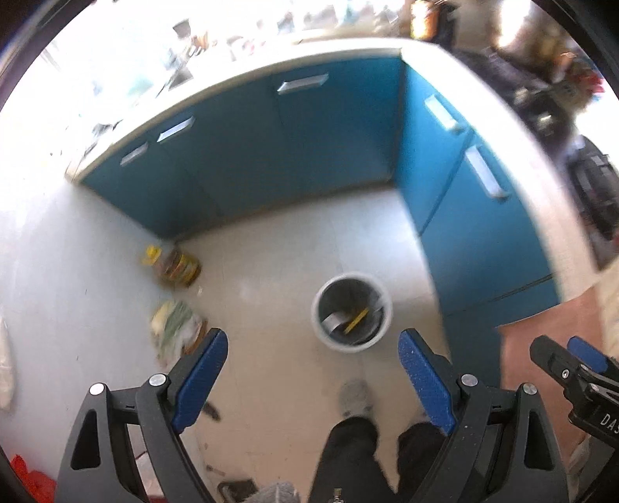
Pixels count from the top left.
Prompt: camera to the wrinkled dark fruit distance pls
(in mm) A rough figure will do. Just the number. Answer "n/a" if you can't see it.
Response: n/a

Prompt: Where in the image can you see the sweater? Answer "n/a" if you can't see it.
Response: n/a

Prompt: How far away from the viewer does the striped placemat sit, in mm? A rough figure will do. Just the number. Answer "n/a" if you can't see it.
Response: n/a

Prompt: For this image, determine the depth of the white round trash bin. (in mm) A rough figure will do. Just the number. Answer "n/a" if you can't see it.
Response: 842

Prompt: what is distance of the point at [232, 219] to the camera
(in mm) A rough figure will do. Just the number.
Response: 1207

